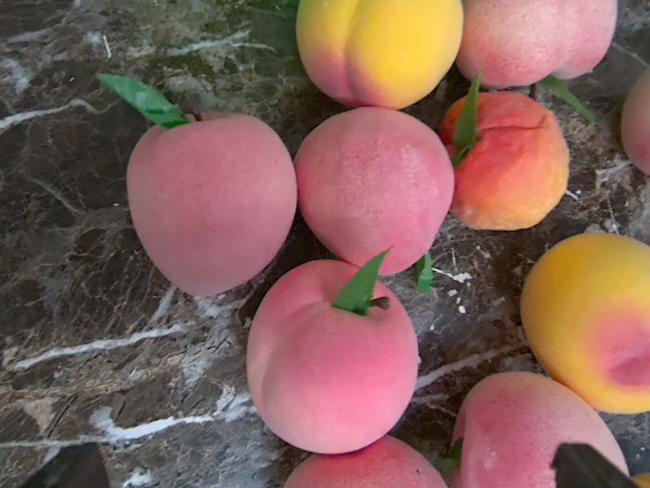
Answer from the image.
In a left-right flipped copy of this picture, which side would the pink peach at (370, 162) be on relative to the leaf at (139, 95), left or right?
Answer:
left
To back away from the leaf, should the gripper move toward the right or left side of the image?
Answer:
right
